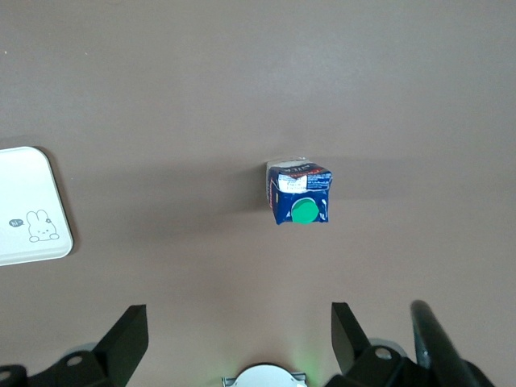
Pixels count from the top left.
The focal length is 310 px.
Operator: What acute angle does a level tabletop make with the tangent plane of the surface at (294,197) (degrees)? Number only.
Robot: 8
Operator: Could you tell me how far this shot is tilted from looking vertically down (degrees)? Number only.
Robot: 15
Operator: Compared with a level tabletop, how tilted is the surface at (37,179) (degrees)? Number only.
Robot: 0
